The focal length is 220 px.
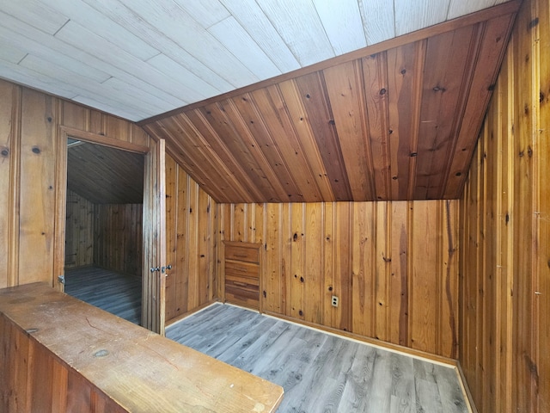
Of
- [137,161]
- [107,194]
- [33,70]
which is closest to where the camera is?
[33,70]

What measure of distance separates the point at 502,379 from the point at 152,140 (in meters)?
3.21

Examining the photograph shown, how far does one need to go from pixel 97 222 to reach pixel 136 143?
14.9ft

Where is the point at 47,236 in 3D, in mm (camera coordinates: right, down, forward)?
(-1765, 230, 1684)

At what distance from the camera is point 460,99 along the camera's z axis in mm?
1317

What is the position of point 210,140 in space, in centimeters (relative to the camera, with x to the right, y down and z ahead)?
(-67, -68, 223)

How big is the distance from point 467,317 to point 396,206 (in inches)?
41.8

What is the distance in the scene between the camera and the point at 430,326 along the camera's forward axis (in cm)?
209

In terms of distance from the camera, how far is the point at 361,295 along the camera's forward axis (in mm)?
2377

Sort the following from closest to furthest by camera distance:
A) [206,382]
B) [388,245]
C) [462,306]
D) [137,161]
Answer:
[206,382], [462,306], [388,245], [137,161]

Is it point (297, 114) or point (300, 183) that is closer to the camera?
point (297, 114)

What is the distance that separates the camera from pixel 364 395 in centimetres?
168

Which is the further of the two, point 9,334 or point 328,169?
point 328,169

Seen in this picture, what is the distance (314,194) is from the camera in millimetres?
2496

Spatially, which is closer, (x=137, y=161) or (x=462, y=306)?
(x=462, y=306)

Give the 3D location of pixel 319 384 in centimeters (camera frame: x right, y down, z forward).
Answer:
(36, 146, 178)

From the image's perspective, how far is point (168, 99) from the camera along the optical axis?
1771 millimetres

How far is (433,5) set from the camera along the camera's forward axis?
0.95 m

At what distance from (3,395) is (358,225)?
2.88 m

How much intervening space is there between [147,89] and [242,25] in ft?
3.19

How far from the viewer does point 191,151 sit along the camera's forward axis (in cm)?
248

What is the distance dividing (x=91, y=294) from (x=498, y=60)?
5452mm

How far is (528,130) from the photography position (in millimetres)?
900
